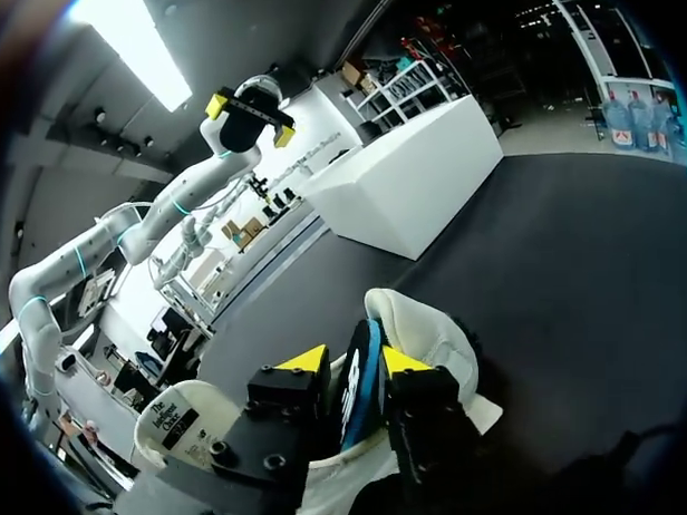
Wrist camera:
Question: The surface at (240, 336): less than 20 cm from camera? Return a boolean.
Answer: False

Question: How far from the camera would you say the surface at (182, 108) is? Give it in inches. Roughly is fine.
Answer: 103 in

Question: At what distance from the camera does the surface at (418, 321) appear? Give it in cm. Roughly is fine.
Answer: 10 cm

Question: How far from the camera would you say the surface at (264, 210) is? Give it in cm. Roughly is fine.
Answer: 386 cm

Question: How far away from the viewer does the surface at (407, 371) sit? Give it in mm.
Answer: 85 mm

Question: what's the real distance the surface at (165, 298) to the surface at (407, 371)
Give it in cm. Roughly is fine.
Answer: 211 cm

